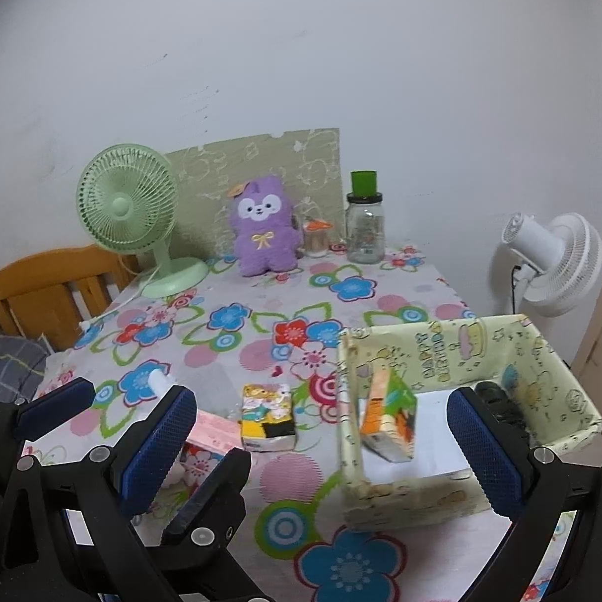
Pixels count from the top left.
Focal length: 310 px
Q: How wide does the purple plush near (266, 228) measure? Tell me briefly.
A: About 5.1 in, judging by the image.
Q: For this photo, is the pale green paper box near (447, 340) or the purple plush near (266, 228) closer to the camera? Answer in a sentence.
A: The pale green paper box is the nearer one.
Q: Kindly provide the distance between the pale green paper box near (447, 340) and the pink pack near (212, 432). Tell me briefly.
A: Close to 9.7 in.
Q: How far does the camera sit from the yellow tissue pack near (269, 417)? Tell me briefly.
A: About 11.1 in from the camera.
